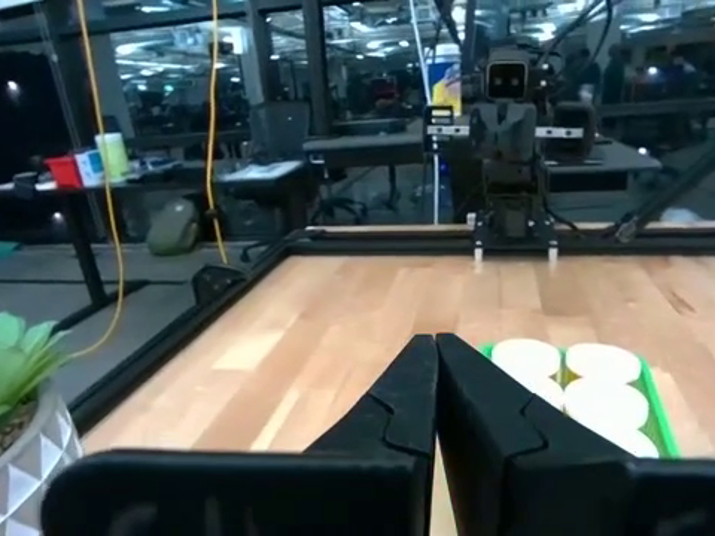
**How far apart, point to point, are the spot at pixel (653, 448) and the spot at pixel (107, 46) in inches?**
178.6 inches

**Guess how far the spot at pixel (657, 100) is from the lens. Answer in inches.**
124.7 inches

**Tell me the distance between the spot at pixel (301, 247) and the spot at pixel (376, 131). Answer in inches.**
19.4 inches

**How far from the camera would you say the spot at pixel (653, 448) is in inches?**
9.2 inches

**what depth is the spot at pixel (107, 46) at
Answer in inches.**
150.4 inches

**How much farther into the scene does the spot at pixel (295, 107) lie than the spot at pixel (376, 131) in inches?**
81.7 inches

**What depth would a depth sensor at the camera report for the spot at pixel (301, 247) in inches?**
32.0 inches

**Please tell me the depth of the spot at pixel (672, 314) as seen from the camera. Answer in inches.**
19.9 inches

